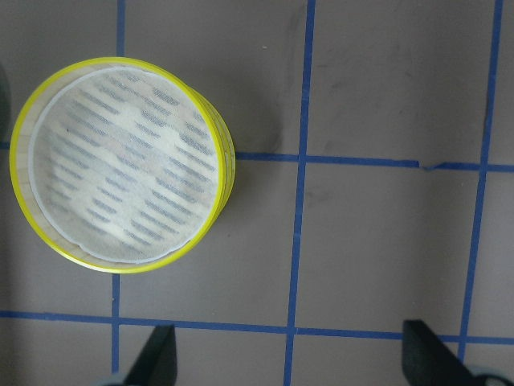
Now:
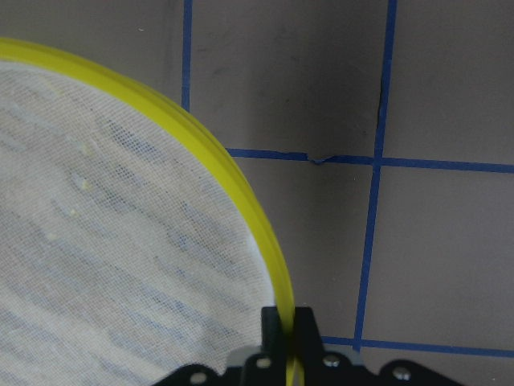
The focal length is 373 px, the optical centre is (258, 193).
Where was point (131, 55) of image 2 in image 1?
[254, 70]
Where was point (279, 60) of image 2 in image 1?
[394, 75]
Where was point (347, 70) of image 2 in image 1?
[456, 84]
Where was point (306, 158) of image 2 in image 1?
[417, 165]
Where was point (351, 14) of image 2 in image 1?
[460, 34]
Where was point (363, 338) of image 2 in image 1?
[468, 334]
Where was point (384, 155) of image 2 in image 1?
[489, 162]
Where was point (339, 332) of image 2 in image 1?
[445, 330]
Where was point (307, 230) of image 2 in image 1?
[418, 233]
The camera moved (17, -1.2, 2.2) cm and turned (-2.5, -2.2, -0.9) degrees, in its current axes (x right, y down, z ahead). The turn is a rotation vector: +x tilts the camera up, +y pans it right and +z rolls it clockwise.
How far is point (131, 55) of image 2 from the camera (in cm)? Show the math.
In image 1: (254, 70)
Lens distortion: small
Corrected for the turn = (254, 70) rotated by (2.5, 2.2, 0.9) degrees = (270, 52)
Parallax in x = 270 - 131 = 139 px
Pixels from centre = 270 - 258 = 12 px
Depth = (focal length · move right - pixels from centre · move ahead) / parallax = (373 · 17 - 12 · 2.2) / 139 = (6341 - 26.4) / 139 = 6314.6 / 139 = 45.4 cm
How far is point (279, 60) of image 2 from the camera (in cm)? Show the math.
In image 1: (394, 75)
Lens distortion: small
Corrected for the turn = (394, 75) rotated by (2.5, 2.2, 0.9) degrees = (415, 57)
Parallax in x = 415 - 279 = 136 px
Pixels from centre = 415 - 258 = 157 px
Depth = (focal length · move right - pixels from centre · move ahead) / parallax = (373 · 17 - 157 · 2.2) / 136 = (6341 - 345.4) / 136 = 5995.6 / 136 = 44.1 cm
